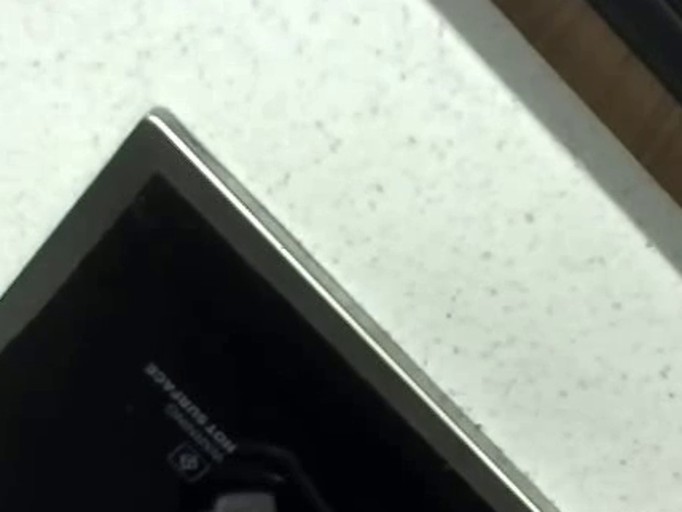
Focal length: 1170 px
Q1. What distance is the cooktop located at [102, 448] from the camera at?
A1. The depth of the cooktop located at [102, 448] is 0.349 meters.

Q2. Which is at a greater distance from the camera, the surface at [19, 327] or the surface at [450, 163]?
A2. Between the surface at [19, 327] and the surface at [450, 163], the object deeper in the scene is the surface at [19, 327].

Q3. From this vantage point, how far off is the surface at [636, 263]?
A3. The depth of the surface at [636, 263] is 0.261 meters.

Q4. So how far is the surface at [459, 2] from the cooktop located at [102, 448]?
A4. distance from the surface at [459, 2] to the cooktop located at [102, 448] is roughly 0.174 meters

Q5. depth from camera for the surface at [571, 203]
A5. The surface at [571, 203] is at a depth of 0.260 meters.

